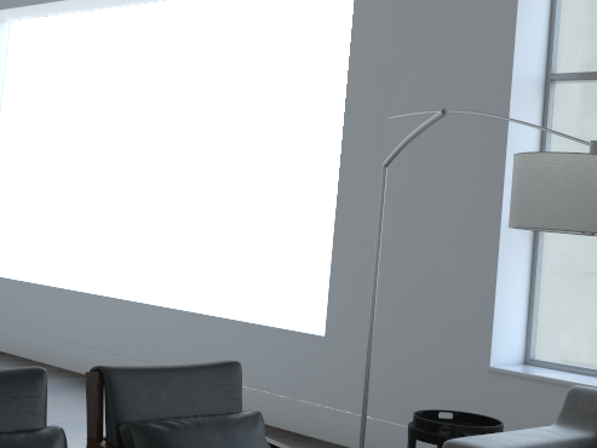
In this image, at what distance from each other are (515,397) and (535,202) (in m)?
2.84

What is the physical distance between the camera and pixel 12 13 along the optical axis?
371 inches

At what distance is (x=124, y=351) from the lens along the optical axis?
25.3ft

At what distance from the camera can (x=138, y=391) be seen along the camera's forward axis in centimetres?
369

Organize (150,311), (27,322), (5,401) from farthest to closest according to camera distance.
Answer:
(27,322) > (150,311) > (5,401)

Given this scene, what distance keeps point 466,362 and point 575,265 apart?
10.6 m

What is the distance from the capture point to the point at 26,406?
133 inches

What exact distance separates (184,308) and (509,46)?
10.1ft

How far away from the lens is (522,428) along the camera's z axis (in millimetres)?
5407

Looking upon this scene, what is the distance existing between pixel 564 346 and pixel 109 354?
9.42 meters

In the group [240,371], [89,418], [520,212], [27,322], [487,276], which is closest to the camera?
[520,212]

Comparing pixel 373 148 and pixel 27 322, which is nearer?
pixel 373 148

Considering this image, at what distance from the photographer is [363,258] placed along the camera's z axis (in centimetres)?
620

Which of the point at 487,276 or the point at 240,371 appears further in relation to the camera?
the point at 487,276

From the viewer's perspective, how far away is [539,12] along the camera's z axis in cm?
572

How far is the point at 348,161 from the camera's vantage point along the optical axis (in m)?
6.33

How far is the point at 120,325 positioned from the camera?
306 inches

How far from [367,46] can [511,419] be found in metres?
2.29

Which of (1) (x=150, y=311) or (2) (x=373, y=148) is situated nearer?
(2) (x=373, y=148)

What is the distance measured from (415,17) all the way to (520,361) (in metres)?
1.99

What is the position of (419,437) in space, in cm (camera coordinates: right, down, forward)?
(46, 80, 409)

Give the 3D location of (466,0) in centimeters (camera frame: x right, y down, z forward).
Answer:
(92, -122, 580)

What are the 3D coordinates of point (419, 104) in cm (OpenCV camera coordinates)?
(68, -67, 598)
